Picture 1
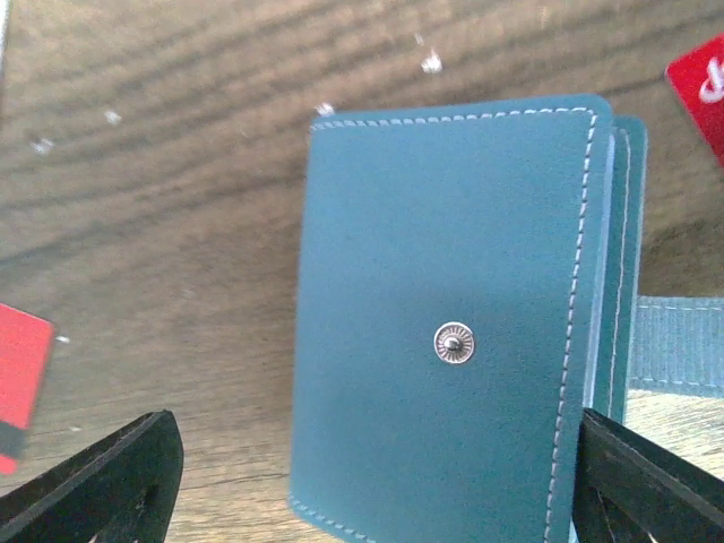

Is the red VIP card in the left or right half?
left
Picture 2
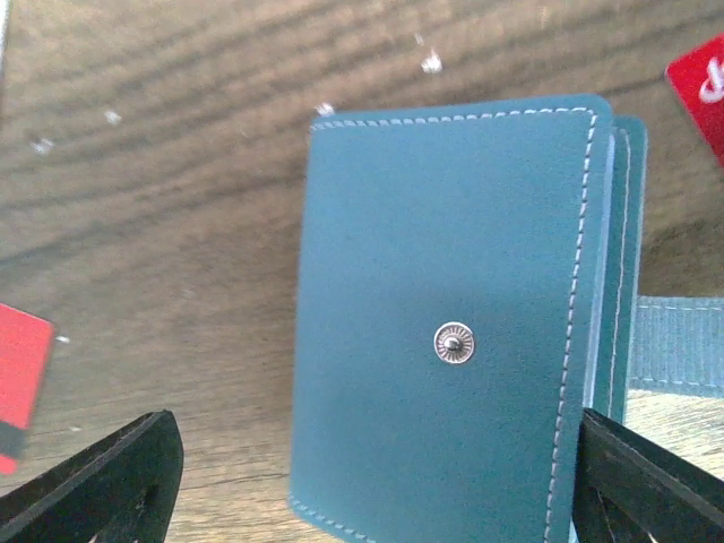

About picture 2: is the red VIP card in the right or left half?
left
